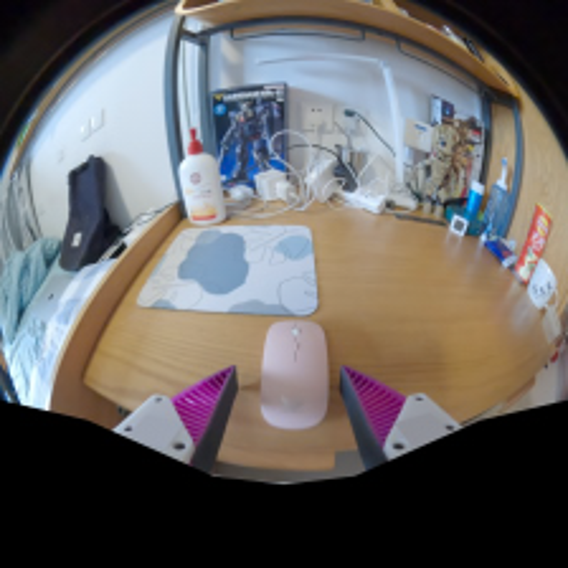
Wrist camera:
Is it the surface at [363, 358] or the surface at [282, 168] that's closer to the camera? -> the surface at [363, 358]
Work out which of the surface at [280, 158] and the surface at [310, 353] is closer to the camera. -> the surface at [310, 353]
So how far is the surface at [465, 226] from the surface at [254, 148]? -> approximately 0.573m
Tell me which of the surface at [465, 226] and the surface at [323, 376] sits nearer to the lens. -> the surface at [323, 376]
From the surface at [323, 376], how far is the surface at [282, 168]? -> approximately 0.512m
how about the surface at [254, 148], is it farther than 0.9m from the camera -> no
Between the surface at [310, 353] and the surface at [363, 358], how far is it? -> approximately 0.066m
